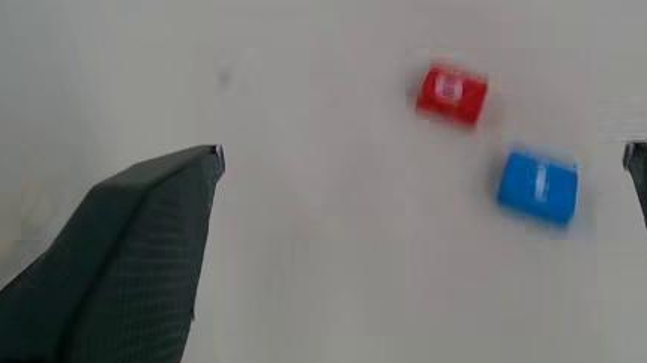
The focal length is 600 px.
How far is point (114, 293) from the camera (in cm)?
6.4
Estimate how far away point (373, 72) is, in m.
0.326
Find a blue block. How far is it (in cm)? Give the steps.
Position in the image: (541, 188)
Edge pixels: (501, 178), (577, 197)
Size in the image = √((577 − 501)² + (197 − 178)²) = 78 px
Actual size ≈ 3.4 cm
Depth = focal length × actual size ÷ size in the image = 600 × 3.4 ÷ 78 = 26.2 cm
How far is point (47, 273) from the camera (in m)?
0.062
